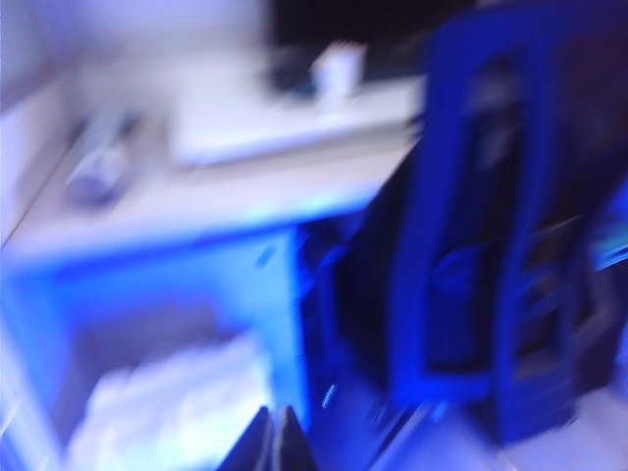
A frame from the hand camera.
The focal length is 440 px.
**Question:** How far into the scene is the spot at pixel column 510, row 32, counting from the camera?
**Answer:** around 40.4 centimeters

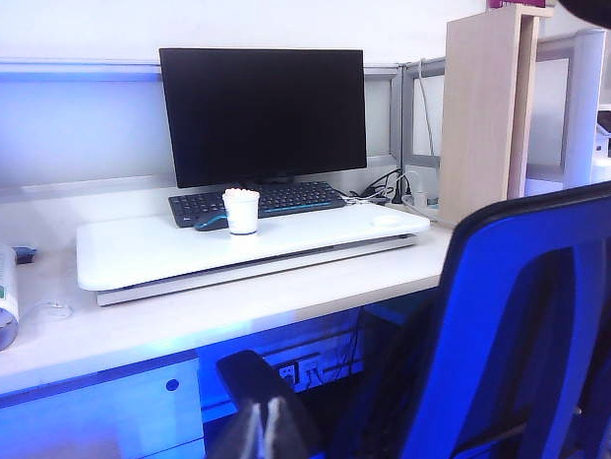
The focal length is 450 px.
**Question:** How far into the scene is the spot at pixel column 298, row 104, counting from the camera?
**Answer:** around 123.6 centimeters

